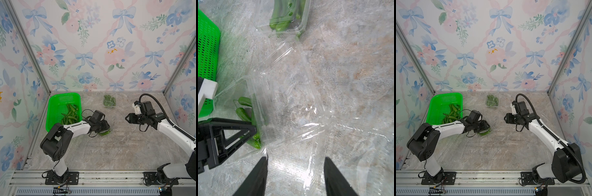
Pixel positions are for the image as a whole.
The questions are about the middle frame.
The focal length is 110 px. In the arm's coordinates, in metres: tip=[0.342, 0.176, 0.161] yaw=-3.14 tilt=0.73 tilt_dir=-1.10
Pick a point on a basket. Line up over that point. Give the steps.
Basket: pixel (202, 51)
Spot straight below the gripper: (325, 138)
Error right in the picture ≈ -0.352 m
Error up in the picture ≈ 0.224 m
Picture right, in the arm's axes = (cos(yaw), sin(yaw)) = (cos(-3.14), sin(-3.14)) = (-1.000, -0.002)
Picture up, in the arm's axes = (-sin(yaw), cos(yaw)) = (0.002, -1.000)
Move = error right × picture right + error up × picture up = -0.352 × (-1.000, -0.002) + 0.224 × (0.002, -1.000) = (0.352, -0.223) m
Goal = tip + move = (0.342, 0.176) + (0.352, -0.223) = (0.694, -0.047) m
Distance to move = √(0.352² + (-0.223)²) = 0.417 m
Lined up before the move (within 0.02 m)? 0.417 ≥ 0.02, so no
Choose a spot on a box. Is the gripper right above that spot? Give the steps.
Box: pixel (231, 92)
Spot straight below the gripper: (325, 138)
Error right in the picture ≈ -0.288 m
Error up in the picture ≈ 0.111 m
Picture right, in the arm's axes = (cos(yaw), sin(yaw)) = (cos(-3.14), sin(-3.14)) = (-1.000, -0.002)
Picture up, in the arm's axes = (-sin(yaw), cos(yaw)) = (0.002, -1.000)
Move = error right × picture right + error up × picture up = -0.288 × (-1.000, -0.002) + 0.111 × (0.002, -1.000) = (0.288, -0.110) m
Goal = tip + move = (0.342, 0.176) + (0.288, -0.110) = (0.630, 0.066) m
Distance to move = √(0.288² + (-0.110)²) = 0.308 m
Lined up (within 0.02 m)? 0.308 ≥ 0.02, so no
